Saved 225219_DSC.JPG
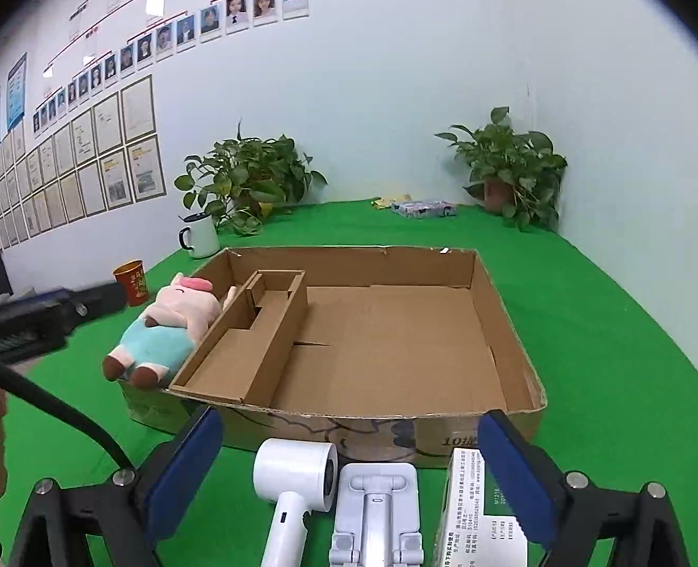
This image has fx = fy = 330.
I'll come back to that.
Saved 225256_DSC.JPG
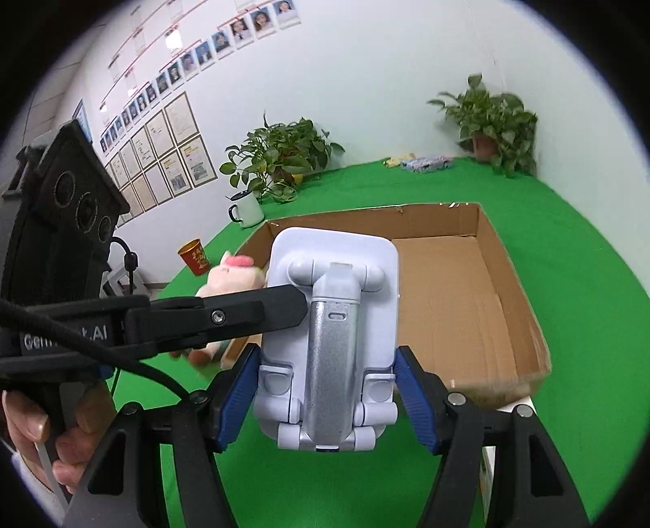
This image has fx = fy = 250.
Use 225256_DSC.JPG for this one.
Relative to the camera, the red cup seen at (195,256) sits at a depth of 58.4 cm.
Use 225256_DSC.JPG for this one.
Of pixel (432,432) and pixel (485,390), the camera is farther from pixel (485,390).
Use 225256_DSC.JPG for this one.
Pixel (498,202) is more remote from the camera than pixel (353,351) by 42.0 cm.
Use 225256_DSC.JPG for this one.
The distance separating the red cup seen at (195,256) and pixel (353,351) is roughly 60.6 cm.
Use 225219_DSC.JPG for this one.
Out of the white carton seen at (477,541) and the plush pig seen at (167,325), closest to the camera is the white carton.
